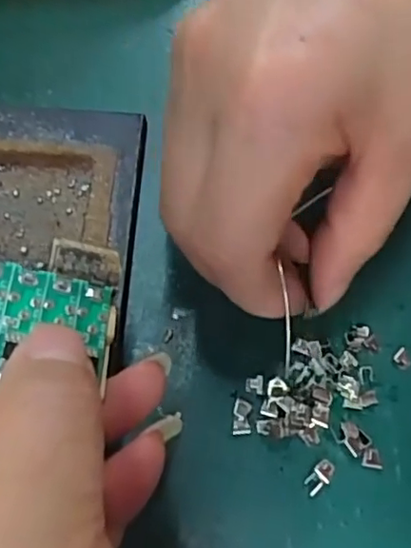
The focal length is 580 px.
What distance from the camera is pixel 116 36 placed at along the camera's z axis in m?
0.229

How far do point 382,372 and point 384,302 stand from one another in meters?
0.023

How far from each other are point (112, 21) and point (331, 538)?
0.202 metres

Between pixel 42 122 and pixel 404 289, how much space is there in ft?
0.454

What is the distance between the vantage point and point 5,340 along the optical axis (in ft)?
0.425

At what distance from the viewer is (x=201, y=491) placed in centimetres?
17.3

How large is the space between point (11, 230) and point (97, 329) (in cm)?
7.4

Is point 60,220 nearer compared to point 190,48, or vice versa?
point 190,48

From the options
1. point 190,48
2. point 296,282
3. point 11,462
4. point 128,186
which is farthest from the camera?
point 128,186

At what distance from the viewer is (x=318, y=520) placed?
17.2 cm

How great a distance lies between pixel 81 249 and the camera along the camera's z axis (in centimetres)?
14.7

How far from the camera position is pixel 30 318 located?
13.4 centimetres

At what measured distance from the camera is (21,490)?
91 mm

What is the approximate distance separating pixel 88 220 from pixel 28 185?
3.2 cm

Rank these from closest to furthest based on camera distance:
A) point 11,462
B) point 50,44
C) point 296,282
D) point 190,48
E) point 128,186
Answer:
point 11,462 < point 190,48 < point 296,282 < point 128,186 < point 50,44

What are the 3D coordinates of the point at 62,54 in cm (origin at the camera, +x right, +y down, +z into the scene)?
(-5.9, -9.0, 22.7)

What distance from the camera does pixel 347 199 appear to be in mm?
155

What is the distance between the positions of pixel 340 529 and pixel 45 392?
0.343ft

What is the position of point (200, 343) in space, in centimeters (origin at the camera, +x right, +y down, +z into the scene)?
(-0.2, 2.1, 18.5)

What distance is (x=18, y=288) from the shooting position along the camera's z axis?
0.135m

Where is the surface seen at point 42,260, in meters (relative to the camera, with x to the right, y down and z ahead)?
(-0.054, -0.005, 0.194)

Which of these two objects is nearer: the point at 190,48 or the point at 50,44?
the point at 190,48

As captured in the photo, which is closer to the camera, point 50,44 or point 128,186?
point 128,186
